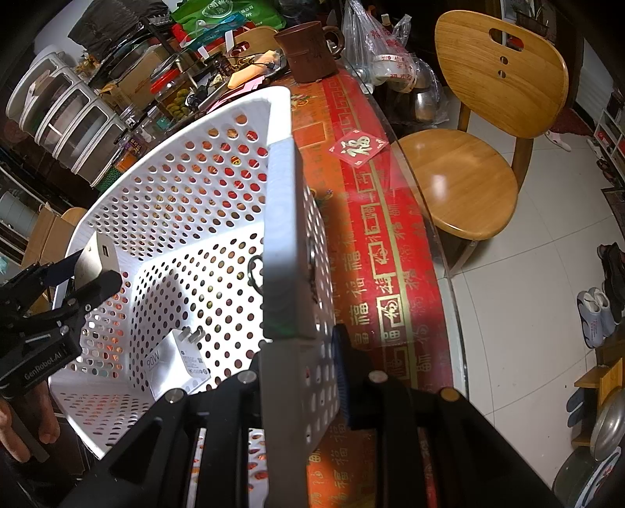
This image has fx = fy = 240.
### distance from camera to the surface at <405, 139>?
25.0 inches

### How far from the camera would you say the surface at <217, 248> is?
9.3 inches

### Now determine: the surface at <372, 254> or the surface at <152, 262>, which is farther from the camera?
The surface at <152, 262>

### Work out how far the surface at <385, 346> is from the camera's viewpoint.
6.5 inches

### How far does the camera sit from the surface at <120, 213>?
7.8 inches

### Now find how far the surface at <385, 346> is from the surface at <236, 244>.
6.5 inches

